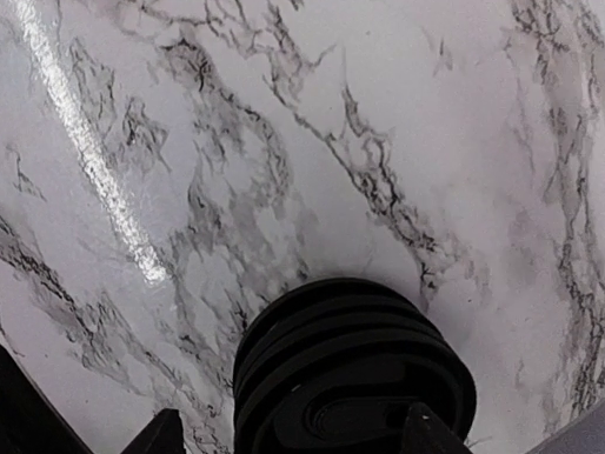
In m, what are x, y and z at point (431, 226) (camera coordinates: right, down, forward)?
(0.059, 0.000, 0.179)

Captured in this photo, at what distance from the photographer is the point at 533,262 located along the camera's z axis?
188 mm

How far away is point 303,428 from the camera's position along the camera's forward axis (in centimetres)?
13.7

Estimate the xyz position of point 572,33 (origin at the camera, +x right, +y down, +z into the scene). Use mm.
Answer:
(144, -102, 165)

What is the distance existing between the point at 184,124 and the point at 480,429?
0.233 metres

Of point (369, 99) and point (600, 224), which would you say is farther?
point (600, 224)

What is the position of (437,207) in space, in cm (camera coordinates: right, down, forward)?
(6.1, -0.9, 17.7)

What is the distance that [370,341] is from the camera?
0.129 m

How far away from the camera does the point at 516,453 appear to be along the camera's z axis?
0.715ft

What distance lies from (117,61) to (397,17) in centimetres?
12.3

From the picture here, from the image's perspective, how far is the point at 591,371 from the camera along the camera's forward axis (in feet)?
0.690

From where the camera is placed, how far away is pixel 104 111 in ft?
0.513

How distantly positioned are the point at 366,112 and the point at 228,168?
0.063 meters

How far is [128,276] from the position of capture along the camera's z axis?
0.172 m

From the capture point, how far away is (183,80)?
0.515ft

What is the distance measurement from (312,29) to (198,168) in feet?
0.250

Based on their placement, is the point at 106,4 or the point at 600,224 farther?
the point at 600,224

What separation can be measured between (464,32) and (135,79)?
14.8 cm

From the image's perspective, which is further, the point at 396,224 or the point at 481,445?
the point at 481,445

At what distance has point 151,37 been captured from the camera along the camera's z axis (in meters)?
0.152

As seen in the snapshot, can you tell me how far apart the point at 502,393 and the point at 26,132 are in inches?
11.25
